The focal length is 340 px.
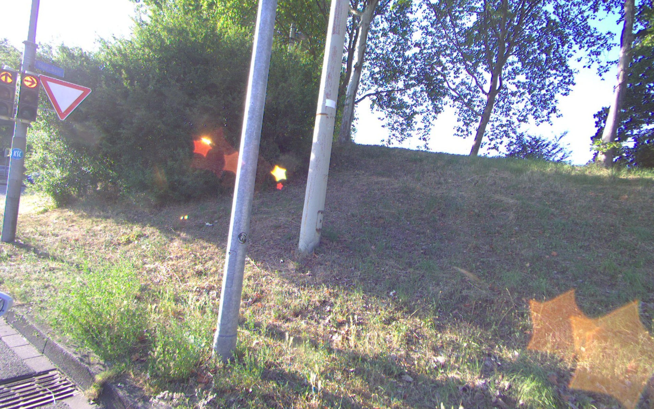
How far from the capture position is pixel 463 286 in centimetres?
455

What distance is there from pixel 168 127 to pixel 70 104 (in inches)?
93.4

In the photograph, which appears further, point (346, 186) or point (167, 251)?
point (346, 186)

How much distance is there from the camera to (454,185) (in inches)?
363

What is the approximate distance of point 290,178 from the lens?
1029cm

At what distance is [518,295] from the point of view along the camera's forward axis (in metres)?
4.17

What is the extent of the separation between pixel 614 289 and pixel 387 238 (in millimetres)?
3324

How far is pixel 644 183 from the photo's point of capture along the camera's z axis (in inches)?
326

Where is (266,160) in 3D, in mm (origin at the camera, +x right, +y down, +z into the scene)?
(-1791, -1500, 9784)

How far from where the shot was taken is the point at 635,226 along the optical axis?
21.3 feet

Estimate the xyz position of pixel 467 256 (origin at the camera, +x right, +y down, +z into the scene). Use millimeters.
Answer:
(2341, 687, 5661)

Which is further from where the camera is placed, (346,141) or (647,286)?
(346,141)

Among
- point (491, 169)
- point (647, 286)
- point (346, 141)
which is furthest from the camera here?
point (346, 141)

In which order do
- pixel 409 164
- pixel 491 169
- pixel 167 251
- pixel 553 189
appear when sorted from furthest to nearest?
pixel 409 164 > pixel 491 169 > pixel 553 189 > pixel 167 251

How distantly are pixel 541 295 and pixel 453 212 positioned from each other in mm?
3237

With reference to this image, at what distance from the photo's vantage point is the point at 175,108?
8.45m

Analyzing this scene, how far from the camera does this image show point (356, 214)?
737 centimetres

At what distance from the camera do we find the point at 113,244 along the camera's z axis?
6614 millimetres

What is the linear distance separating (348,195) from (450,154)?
5400 millimetres

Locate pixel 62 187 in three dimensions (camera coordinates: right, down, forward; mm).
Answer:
(-7609, -721, 9632)

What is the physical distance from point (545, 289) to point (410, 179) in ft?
19.5

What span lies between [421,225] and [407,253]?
4.51ft

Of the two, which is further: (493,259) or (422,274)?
(493,259)
